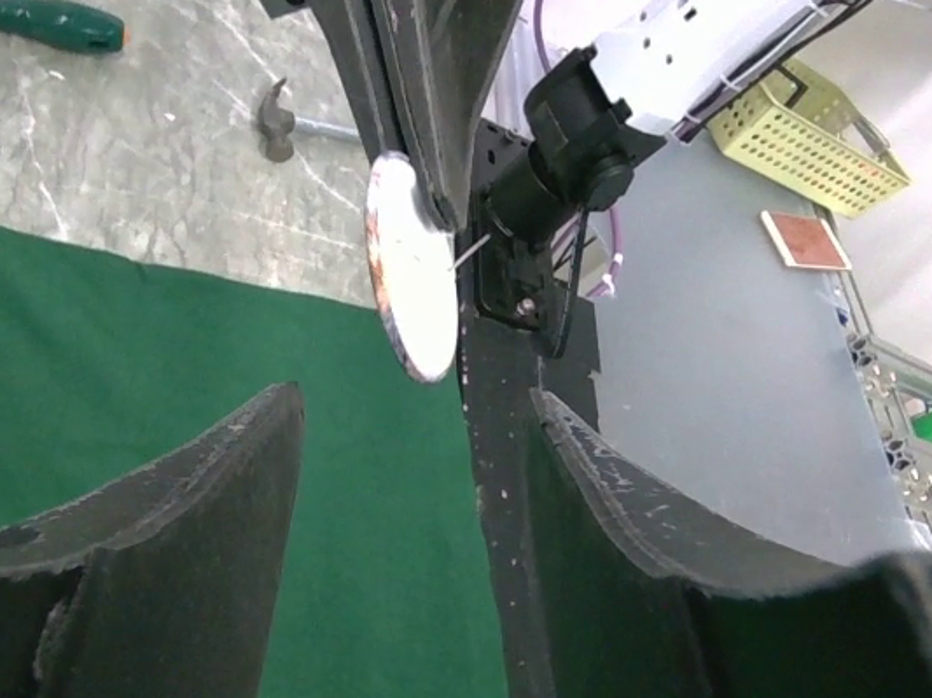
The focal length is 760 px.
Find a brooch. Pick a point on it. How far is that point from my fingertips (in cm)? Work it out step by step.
Where the fingertips would meet: pixel (411, 405), depth ~ 14.9 cm
Brooch: pixel (411, 266), depth ~ 13.7 cm
Ahead = object depth - fingertip depth = 13.7 - 14.9 = -1.2 cm
Right of the fingertips ~ 0.1 cm
Down from the fingertips ~ -2.6 cm
Total distance = sqrt(ahead**2 + right**2 + down**2) = sqrt((-1.2)**2 + 0.1**2 + (-2.6)**2) = 2.9 cm
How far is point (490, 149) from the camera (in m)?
0.63
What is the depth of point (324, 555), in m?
0.39
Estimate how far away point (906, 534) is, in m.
0.70
